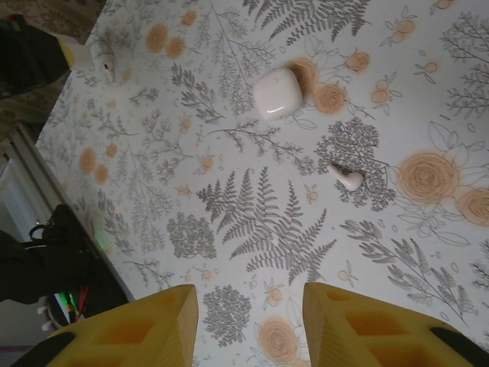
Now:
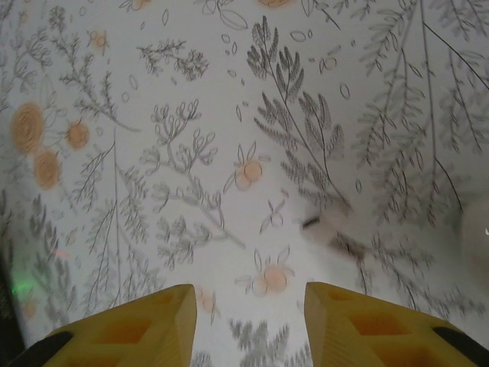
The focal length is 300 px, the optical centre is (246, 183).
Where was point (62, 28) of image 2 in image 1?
[93, 107]
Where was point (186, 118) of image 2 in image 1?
[155, 117]
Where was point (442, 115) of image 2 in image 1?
[243, 67]
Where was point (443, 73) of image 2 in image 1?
[239, 53]
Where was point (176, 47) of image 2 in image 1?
[144, 90]
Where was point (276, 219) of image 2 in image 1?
[201, 138]
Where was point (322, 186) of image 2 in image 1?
[212, 115]
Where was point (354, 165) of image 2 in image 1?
[221, 101]
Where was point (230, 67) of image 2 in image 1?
[167, 88]
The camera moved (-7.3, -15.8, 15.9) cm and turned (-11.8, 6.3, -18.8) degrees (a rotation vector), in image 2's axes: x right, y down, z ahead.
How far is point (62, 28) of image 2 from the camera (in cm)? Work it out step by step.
Match in image 1: (93, 107)
Lens distortion: small
Corrected for the turn = (93, 107) rotated by (11.8, -6.3, 18.8) degrees = (81, -31)
Disparity in y = -31 - 28 = -59 px
Pixels from centre = -31 - 183 = -214 px
Depth = (focal length × move down - pixels from centre × move ahead) / disparity = (300 × (-15.8) - (-214) × 15.9) / (-59) = (-4740 - (-3402.6)) / (-59) = -1337.4 / (-59) = 22.7 cm
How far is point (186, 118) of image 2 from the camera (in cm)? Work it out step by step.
Match in image 1: (155, 117)
Lens distortion: small
Corrected for the turn = (155, 117) rotated by (11.8, -6.3, 18.8) degrees = (150, 9)
Disparity in y = 9 - 118 = -109 px
Pixels from centre = 9 - 183 = -174 px
Depth = (focal length × move down - pixels from centre × move ahead) / disparity = (300 × (-15.8) - (-174) × 15.9) / (-109) = (-4740 - (-2766.6)) / (-109) = -1973.4 / (-109) = 18.1 cm
